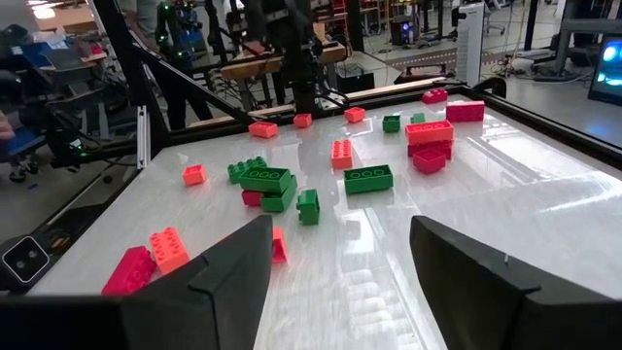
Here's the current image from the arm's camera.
> If the orange brick at pixel (167, 244) slides right in the image, does the sideways gap between it and the small square green plastic brick at pixel (392, 120) get smaller?
yes
> If this photo were mirrored left-to-right, would the orange brick at pixel (167, 244) then appear to the right of the green block at pixel (370, 179)?
yes
> Sorting detections by x descending, would the red block at pixel (463, 111) come before or after an object sitting exactly at the image centre?
before
